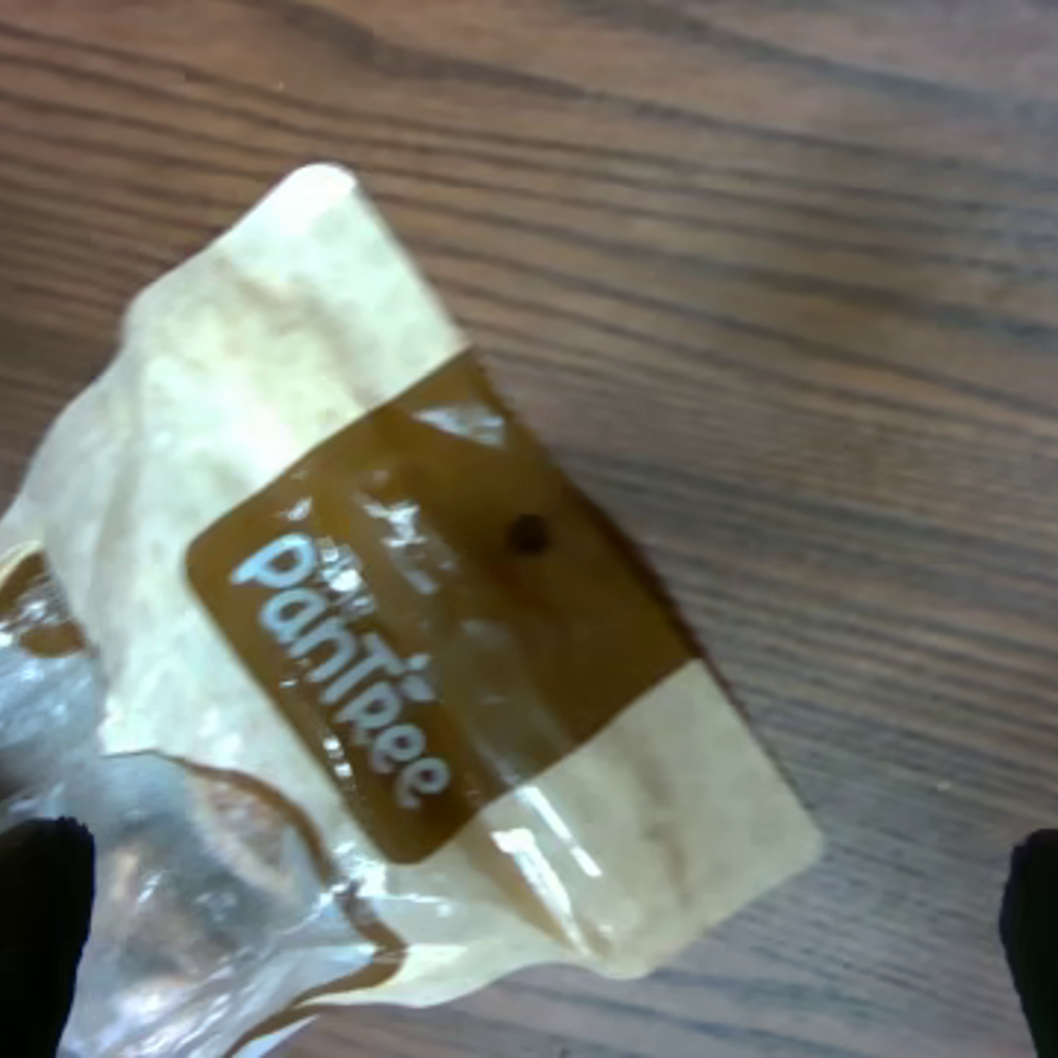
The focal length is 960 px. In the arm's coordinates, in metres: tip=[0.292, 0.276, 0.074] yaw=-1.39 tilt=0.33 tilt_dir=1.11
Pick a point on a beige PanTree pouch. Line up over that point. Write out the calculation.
Beige PanTree pouch: pixel (304, 648)
Spot straight below the gripper: (677, 618)
Error right in the image ≈ -0.068 m
Error up in the image ≈ -0.008 m
Image right, in the arm's axes = (cos(yaw), sin(yaw)) = (cos(-1.39), sin(-1.39)) = (0.180, -0.984)
Image up, in the arm's axes = (-sin(yaw), cos(yaw)) = (0.984, 0.180)
Move = error right × image right + error up × image up = -0.068 × (0.180, -0.984) + (-0.008) × (0.984, 0.180) = (-0.020, 0.065) m
Target = tip + move = (0.292, 0.276) + (-0.020, 0.065) = (0.272, 0.341) m
Distance to move = √((-0.020)² + 0.065²) = 0.068 m
Already lined up (within 0.02 m)? 0.068 ≥ 0.02, so no
